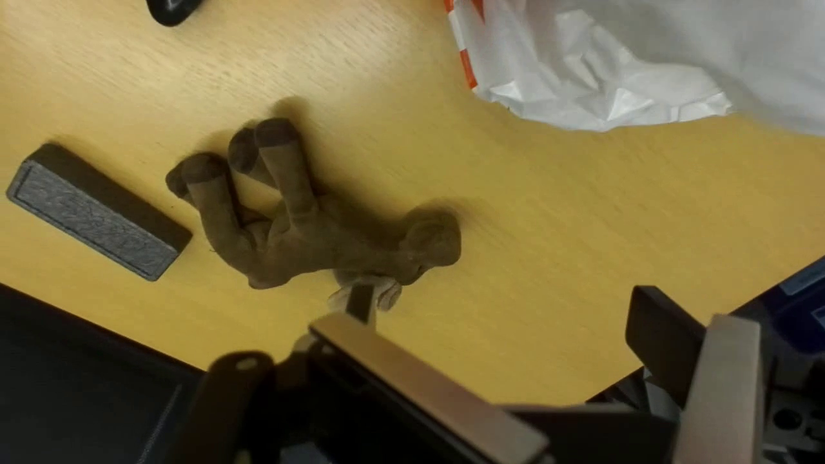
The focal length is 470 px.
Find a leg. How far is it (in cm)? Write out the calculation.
Pixel: (279, 149)
Edges: (271, 119), (302, 220)
Size in the image = √((302 − 271)² + (220 − 119)²) = 106 px
Physical size ≈ 7.4 cm
Depth = focal length × physical size ÷ size in the image = 470 × 7.4 ÷ 106 = 32.8 cm
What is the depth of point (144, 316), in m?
0.482
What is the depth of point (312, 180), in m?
0.385
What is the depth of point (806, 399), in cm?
11.1
